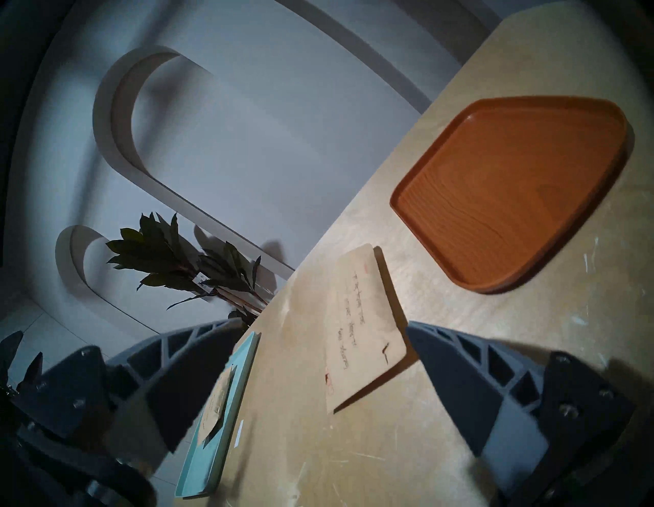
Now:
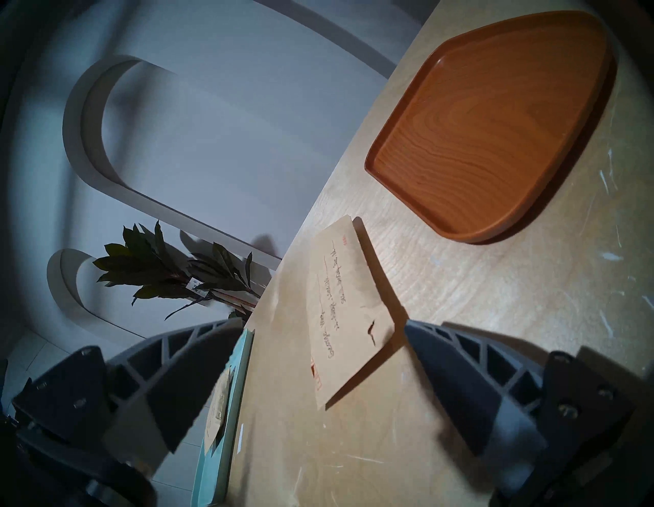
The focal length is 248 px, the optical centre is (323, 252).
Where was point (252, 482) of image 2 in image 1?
[250, 474]
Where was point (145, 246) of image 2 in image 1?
[159, 235]
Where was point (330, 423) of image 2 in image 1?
[337, 425]
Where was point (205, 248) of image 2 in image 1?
[216, 245]
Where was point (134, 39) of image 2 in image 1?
[175, 33]
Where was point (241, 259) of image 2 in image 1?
[250, 261]
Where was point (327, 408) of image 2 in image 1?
[335, 412]
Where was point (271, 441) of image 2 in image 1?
[274, 438]
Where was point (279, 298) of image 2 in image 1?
[290, 307]
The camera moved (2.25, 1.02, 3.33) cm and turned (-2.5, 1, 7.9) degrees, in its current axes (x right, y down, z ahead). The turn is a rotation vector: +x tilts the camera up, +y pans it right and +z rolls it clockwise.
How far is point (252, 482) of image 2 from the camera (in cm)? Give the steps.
Match in image 1: (250, 474)
Lens distortion: too large to triangulate
Depth by eye: about 23.1 cm
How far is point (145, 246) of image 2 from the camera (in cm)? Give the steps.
Match in image 1: (159, 235)
Lens distortion: too large to triangulate
Depth by eye: about 128.2 cm
